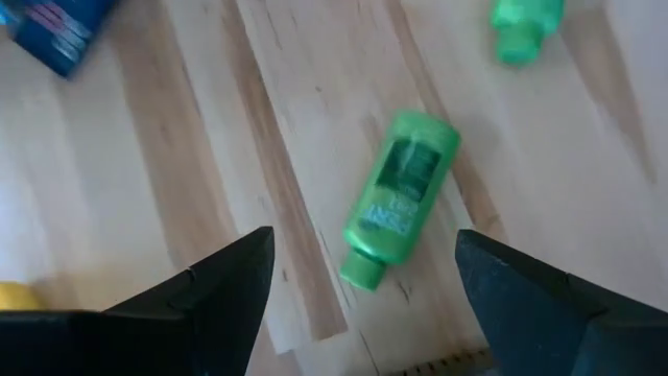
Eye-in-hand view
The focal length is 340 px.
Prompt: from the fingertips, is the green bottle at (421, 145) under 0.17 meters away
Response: yes

